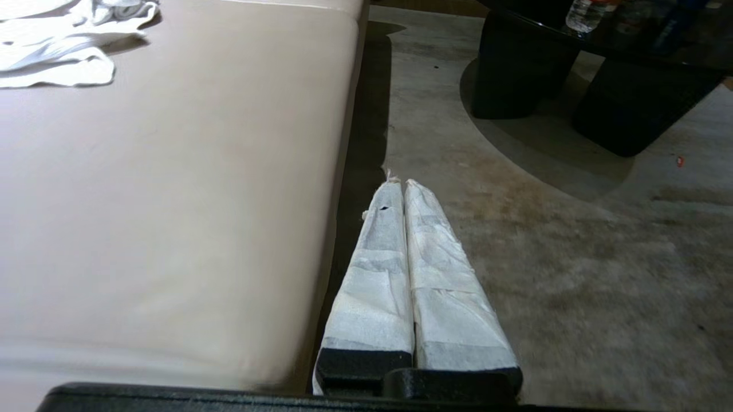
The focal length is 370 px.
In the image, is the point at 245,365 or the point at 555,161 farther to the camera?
the point at 555,161

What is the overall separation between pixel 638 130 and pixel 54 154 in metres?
1.429

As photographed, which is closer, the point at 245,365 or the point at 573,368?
the point at 245,365

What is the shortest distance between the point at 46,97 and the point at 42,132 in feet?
0.239

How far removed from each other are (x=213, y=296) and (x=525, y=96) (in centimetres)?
120.9

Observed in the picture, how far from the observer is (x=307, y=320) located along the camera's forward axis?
34.8 centimetres

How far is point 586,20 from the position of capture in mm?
782

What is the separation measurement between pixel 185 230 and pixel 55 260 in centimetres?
10.9

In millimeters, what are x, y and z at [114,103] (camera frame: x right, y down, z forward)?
(-328, -142, 482)

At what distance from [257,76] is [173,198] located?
25.9cm

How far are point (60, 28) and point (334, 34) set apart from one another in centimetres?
42.7

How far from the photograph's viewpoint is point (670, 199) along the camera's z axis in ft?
3.592

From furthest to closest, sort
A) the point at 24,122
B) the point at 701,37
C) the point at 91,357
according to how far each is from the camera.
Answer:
the point at 701,37, the point at 24,122, the point at 91,357

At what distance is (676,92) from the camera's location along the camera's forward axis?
1.028m

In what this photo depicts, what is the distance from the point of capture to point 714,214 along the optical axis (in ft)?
3.517

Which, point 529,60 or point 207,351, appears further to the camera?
point 529,60

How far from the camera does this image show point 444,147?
1.163m

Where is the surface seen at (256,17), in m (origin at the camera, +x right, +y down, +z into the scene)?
(-0.209, -0.373, 0.705)

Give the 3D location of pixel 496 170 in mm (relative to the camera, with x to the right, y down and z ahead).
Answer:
(391, -125, 1110)

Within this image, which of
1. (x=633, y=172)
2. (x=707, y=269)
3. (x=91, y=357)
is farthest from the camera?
(x=633, y=172)

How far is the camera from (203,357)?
293 millimetres

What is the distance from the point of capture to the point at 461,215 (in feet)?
3.242

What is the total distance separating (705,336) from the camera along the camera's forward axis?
824 millimetres
